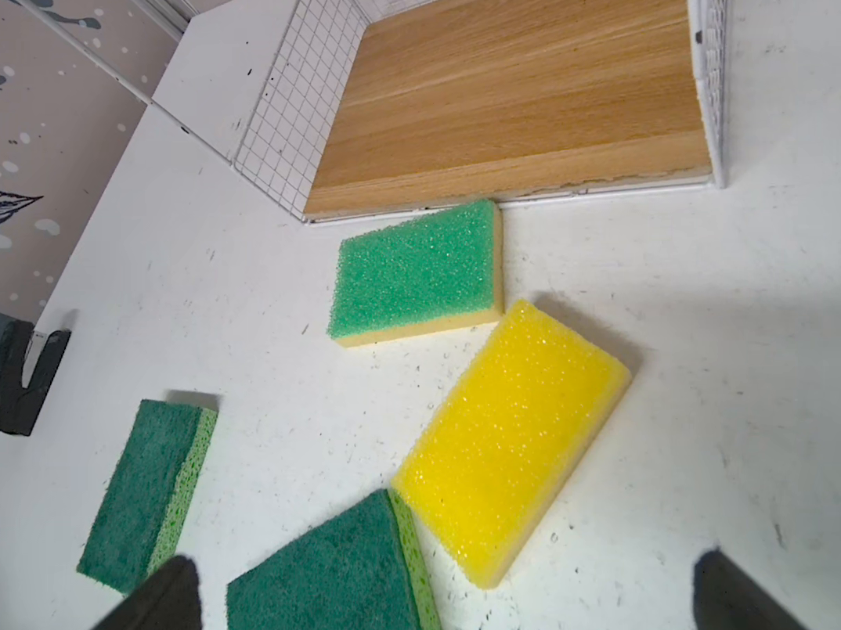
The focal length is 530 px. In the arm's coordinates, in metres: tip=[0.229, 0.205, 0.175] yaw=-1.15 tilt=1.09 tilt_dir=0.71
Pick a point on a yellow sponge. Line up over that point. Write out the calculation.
Yellow sponge: pixel (528, 407)
Spot straight below the gripper: (630, 600)
Error right in the image ~ -0.029 m
Error up in the image ~ 0.077 m
Image right, in the arm's axes = (cos(yaw), sin(yaw)) = (cos(-1.15), sin(-1.15)) = (0.408, -0.913)
Image up, in the arm's axes = (-sin(yaw), cos(yaw)) = (0.913, 0.408)
Move = error right * image right + error up * image up = -0.029 * (0.408, -0.913) + 0.077 * (0.913, 0.408) = (0.058, 0.058) m
Target = tip + move = (0.229, 0.205) + (0.058, 0.058) = (0.287, 0.263) m
Distance to move = sqrt(0.058**2 + 0.058**2) = 0.082 m
Lined up to begin with (within 0.02 m)? 0.082 >= 0.02, so no
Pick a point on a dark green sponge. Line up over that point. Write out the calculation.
Dark green sponge: pixel (142, 514)
Spot straight below the gripper: (630, 600)
Error right in the image ~ -0.313 m
Error up in the image ~ 0.054 m
Image right, in the arm's axes = (cos(yaw), sin(yaw)) = (cos(-1.15), sin(-1.15)) = (0.408, -0.913)
Image up, in the arm's axes = (-sin(yaw), cos(yaw)) = (0.913, 0.408)
Move = error right * image right + error up * image up = -0.313 * (0.408, -0.913) + 0.054 * (0.913, 0.408) = (-0.078, 0.308) m
Target = tip + move = (0.229, 0.205) + (-0.078, 0.308) = (0.151, 0.513) m
Distance to move = sqrt((-0.078)**2 + 0.308**2) = 0.318 m
Lined up to begin with (within 0.02 m)? 0.318 >= 0.02, so no
